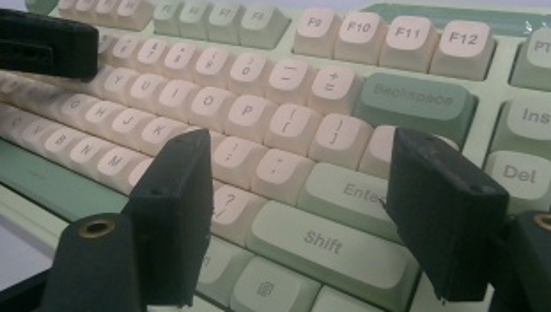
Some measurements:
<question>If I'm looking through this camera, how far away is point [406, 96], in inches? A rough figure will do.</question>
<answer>Its depth is about 5 inches.</answer>
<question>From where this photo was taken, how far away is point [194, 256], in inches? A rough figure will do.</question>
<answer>That's 3 inches.</answer>
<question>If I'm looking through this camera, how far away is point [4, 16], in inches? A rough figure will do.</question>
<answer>Depth: 7 inches.</answer>
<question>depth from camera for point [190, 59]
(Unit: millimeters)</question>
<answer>172 millimeters from the camera.</answer>
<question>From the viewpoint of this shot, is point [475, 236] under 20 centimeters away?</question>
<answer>yes</answer>
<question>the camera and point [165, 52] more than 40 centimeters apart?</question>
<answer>no</answer>
